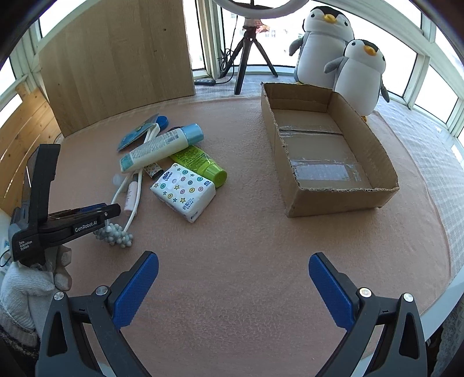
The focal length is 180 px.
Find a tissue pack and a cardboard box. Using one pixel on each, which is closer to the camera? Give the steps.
Tissue pack: at (184, 190), depth ≈ 21.4 cm
Cardboard box: at (332, 165), depth ≈ 25.0 cm
Compare the depths: 21.4 < 25.0
Answer: tissue pack
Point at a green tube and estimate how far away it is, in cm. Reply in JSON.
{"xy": [190, 157], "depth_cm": 26.6}
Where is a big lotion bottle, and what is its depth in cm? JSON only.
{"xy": [166, 144], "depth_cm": 25.0}
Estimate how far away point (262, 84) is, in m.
0.281
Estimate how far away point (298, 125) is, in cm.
30.2
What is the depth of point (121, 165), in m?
0.237
